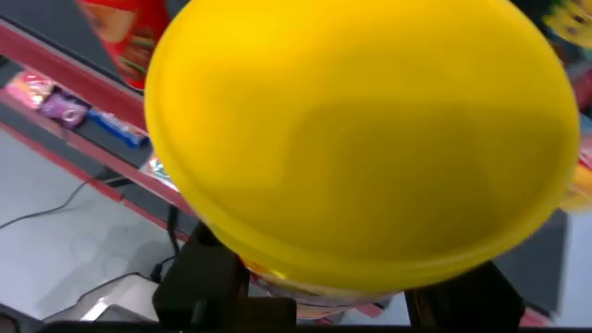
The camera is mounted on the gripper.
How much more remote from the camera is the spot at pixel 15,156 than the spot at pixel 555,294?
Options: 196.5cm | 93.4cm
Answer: 93.4cm
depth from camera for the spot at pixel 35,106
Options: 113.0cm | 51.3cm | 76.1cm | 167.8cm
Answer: 76.1cm
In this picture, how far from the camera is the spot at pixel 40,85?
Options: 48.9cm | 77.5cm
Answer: 77.5cm
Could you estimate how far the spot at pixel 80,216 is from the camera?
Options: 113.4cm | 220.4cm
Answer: 113.4cm
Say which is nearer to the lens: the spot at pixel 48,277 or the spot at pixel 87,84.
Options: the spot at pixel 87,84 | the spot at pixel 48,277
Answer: the spot at pixel 87,84
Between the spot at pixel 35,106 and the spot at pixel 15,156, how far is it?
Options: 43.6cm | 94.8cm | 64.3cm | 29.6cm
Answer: 64.3cm
